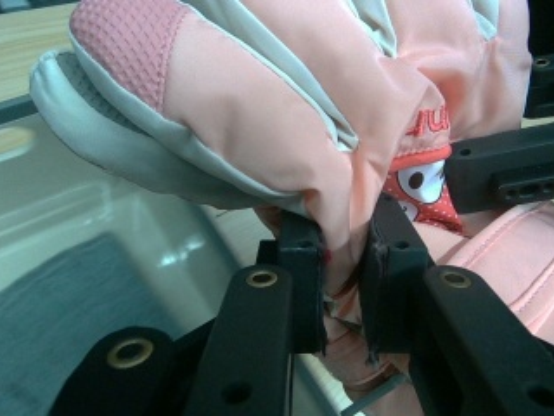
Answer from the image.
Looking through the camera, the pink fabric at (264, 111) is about 74mm away.
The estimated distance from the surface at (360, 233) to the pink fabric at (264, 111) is 36mm.
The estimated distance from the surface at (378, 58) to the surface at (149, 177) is 58mm.
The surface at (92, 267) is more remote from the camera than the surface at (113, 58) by 189mm.
